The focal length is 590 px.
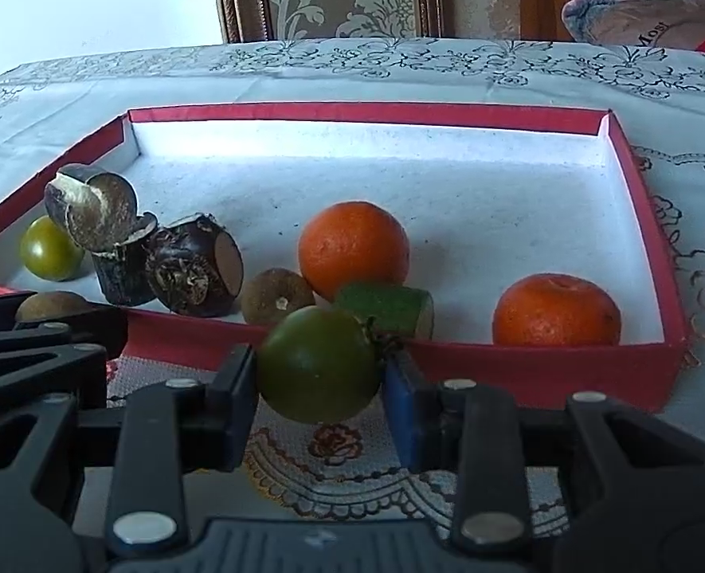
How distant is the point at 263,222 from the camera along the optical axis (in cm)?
30.5

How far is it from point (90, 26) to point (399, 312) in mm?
893

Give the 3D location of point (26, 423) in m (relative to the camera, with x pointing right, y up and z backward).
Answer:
(-0.049, -0.022, -0.079)

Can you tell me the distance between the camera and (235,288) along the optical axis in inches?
9.55

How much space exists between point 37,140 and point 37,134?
20mm

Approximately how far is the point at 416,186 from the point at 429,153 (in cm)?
3.4

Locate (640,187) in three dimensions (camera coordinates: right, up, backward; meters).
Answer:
(0.128, 0.040, -0.239)

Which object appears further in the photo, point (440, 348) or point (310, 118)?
point (310, 118)

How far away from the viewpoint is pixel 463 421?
0.10 metres

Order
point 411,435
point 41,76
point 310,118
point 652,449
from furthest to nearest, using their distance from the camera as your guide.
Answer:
point 41,76 > point 310,118 > point 411,435 > point 652,449

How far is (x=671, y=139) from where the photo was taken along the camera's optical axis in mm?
348

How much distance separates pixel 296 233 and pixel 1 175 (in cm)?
27.5

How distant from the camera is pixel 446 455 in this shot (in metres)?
0.10

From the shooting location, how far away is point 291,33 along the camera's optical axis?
930mm

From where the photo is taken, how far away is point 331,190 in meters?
0.32

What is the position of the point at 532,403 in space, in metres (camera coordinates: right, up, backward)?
(0.059, -0.039, -0.186)

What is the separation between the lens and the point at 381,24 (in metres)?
0.99

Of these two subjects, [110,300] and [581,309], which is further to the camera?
[110,300]

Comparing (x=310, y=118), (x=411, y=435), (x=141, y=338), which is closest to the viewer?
(x=411, y=435)

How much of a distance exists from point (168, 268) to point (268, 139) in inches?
6.12

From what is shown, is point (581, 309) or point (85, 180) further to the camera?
point (85, 180)

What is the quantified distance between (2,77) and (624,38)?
1.02 metres

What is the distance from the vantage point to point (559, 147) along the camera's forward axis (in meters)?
0.32
